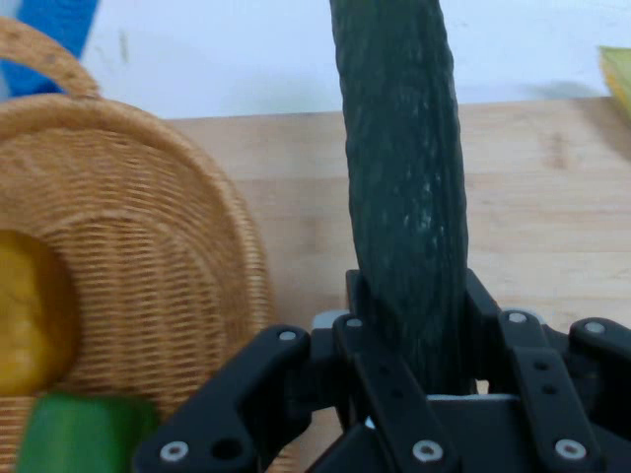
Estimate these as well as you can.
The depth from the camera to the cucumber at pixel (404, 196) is 16.1 cm.
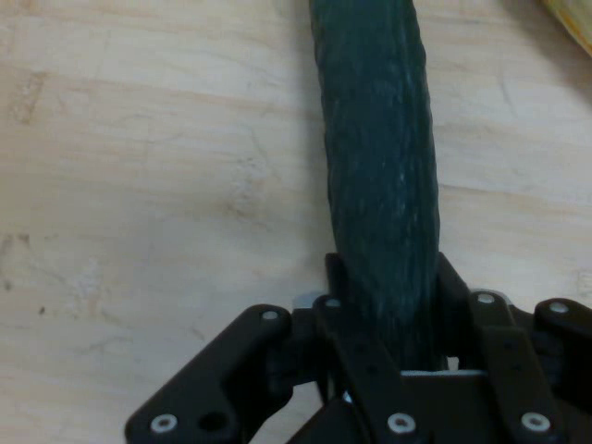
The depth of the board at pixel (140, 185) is 21.8 cm.
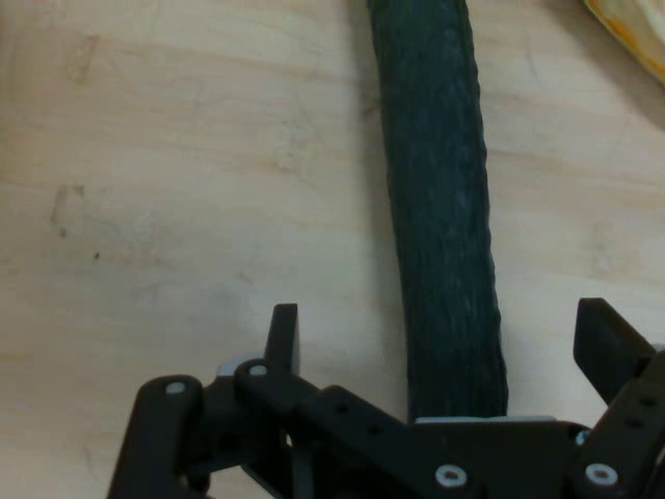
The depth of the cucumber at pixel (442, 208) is 21.7 cm.
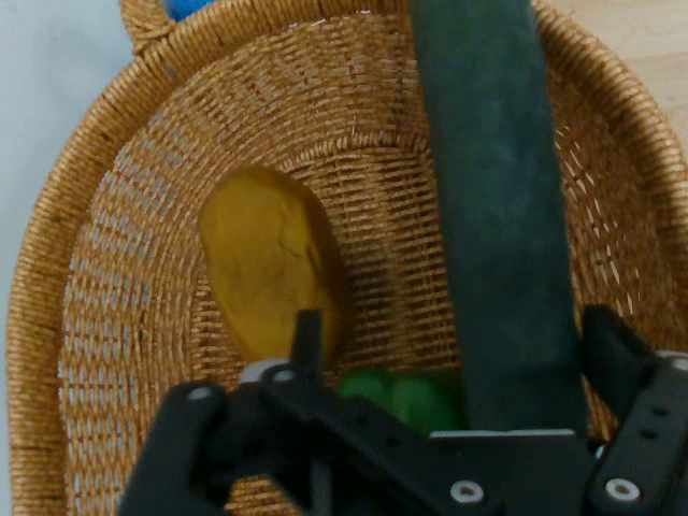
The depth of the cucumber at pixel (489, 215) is 16.3 cm.
